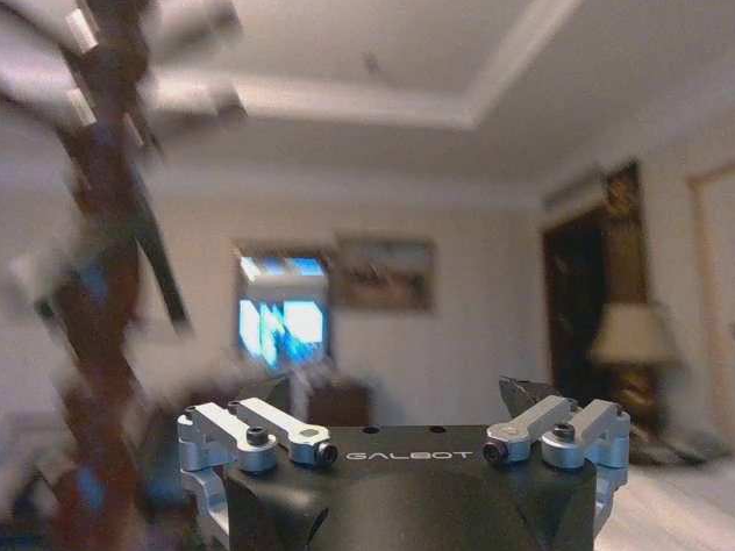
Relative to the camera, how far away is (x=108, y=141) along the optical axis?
48.7 cm

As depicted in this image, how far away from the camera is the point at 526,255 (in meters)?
3.951

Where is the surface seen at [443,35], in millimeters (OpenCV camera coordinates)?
(376, -1185, 2260)

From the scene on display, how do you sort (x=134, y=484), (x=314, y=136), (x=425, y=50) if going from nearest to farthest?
(x=134, y=484) < (x=425, y=50) < (x=314, y=136)

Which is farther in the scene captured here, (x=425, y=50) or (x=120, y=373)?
(x=425, y=50)

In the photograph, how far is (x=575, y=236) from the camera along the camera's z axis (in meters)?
3.623

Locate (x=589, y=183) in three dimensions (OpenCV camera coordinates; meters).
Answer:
(1.616, -0.675, 3.325)

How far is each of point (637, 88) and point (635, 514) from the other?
2223 millimetres

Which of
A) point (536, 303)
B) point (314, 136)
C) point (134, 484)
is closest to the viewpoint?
point (134, 484)

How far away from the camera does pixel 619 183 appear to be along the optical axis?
297.7 centimetres

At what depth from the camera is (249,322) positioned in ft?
11.247

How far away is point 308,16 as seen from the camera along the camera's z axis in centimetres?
212.8

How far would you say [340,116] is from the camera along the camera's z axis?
2.818 meters

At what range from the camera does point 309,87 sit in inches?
106.80

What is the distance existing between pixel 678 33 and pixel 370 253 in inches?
91.91

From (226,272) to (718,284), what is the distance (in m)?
3.091

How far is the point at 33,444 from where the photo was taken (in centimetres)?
300.6

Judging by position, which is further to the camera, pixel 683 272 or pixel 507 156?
pixel 507 156

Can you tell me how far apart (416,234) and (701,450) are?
236.7cm

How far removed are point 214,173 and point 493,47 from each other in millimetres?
2248

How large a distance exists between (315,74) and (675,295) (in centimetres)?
236.8

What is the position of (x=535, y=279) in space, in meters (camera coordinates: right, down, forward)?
(1.447, 0.035, 3.932)
